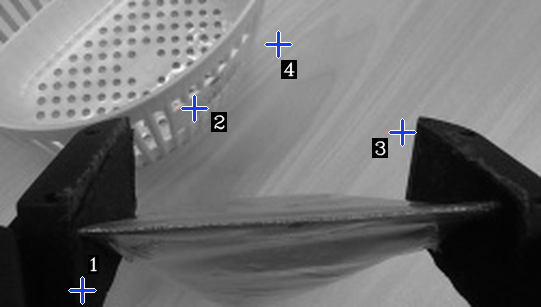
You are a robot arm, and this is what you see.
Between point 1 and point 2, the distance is 5.2 inches.
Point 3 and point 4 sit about 3.5 inches from each other.
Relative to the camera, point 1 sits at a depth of 2.9 inches.
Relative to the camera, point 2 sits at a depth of 7.8 inches.
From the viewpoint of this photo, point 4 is 10.8 inches away.
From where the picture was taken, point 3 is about 10.6 inches away.
